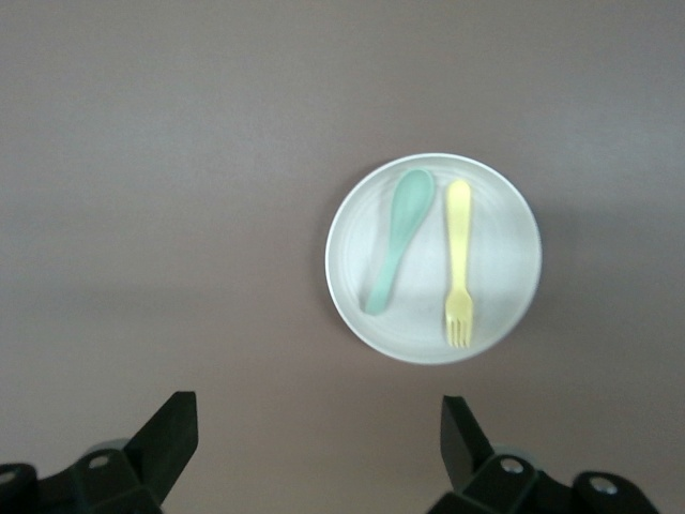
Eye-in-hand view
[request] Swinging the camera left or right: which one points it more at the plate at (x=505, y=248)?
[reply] right
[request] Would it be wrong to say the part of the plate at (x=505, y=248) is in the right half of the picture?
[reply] no
